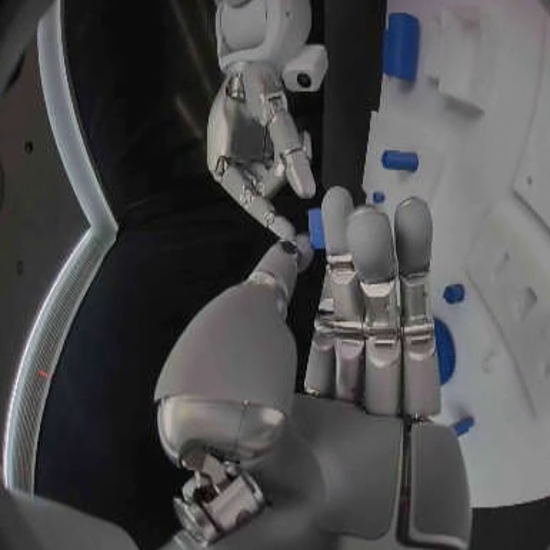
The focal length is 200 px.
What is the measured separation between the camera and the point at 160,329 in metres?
0.838

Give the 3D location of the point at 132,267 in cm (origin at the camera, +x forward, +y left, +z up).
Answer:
(115.7, 100.0, 4.8)

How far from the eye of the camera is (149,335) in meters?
0.829

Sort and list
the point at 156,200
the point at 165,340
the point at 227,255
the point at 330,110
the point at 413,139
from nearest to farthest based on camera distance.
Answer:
1. the point at 413,139
2. the point at 330,110
3. the point at 165,340
4. the point at 227,255
5. the point at 156,200

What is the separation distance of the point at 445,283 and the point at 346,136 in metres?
0.357

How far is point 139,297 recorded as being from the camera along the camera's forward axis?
0.986m

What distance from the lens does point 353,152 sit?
35.6cm

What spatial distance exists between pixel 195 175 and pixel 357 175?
1.187 meters

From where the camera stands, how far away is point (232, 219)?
1.205 m

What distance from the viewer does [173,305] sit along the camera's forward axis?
90.7cm

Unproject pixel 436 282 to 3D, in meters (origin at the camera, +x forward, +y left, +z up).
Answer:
(0.154, -0.166, -0.004)

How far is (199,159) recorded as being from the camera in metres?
1.142

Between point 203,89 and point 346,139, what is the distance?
93.5 cm

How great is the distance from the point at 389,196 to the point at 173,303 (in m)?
0.985

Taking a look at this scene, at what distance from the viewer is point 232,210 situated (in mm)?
1258

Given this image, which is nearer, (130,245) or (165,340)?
(165,340)

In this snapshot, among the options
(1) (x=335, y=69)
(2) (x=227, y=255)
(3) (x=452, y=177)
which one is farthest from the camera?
(2) (x=227, y=255)

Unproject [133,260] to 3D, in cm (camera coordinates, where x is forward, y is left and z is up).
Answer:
(119.8, 102.2, 8.9)

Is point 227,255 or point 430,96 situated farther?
point 227,255

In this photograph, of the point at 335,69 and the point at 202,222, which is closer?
the point at 335,69

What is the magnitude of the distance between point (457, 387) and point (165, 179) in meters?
1.602

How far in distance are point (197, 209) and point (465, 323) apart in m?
1.525

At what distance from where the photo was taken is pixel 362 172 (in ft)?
1.076
